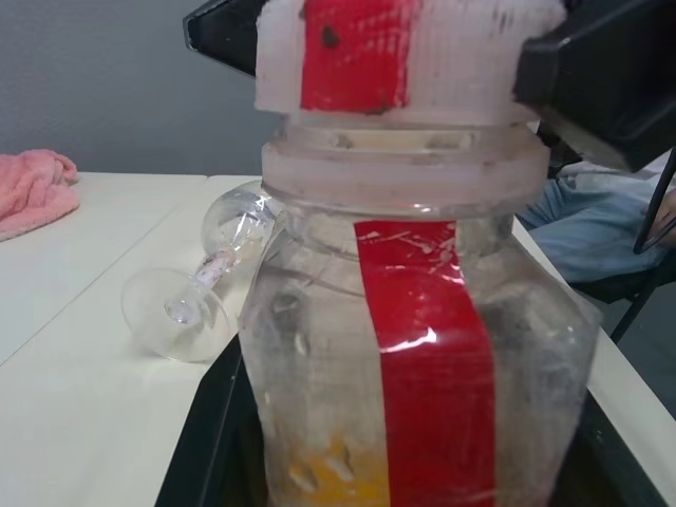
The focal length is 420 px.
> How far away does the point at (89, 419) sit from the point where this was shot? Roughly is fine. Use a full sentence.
In this image, the depth of the point at (89, 419) is roughly 23 centimetres.
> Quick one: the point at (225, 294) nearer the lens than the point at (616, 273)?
yes
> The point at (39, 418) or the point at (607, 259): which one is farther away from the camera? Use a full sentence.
Of the point at (39, 418) and the point at (607, 259), the more distant from the viewpoint is the point at (607, 259).
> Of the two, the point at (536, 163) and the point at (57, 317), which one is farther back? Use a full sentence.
In this photo, of the point at (536, 163) and the point at (57, 317), the more distant one is the point at (57, 317).
